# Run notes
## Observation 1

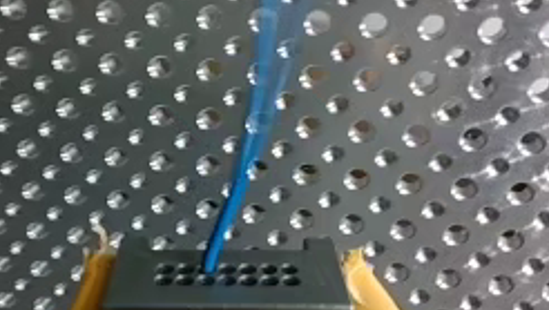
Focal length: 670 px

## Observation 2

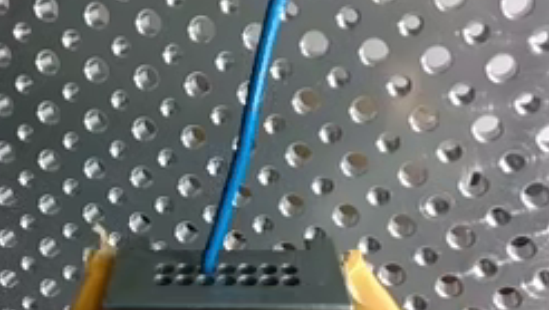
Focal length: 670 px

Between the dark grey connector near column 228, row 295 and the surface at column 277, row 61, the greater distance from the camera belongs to the surface at column 277, row 61.
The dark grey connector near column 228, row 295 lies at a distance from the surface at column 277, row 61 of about 132 millimeters.
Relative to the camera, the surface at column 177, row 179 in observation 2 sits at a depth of 257 millimeters.
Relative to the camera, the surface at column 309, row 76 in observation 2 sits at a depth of 236 millimeters.
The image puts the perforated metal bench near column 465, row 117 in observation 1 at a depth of 255 millimeters.
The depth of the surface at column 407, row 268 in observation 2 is 251 millimeters.
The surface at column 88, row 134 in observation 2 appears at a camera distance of 258 millimeters.
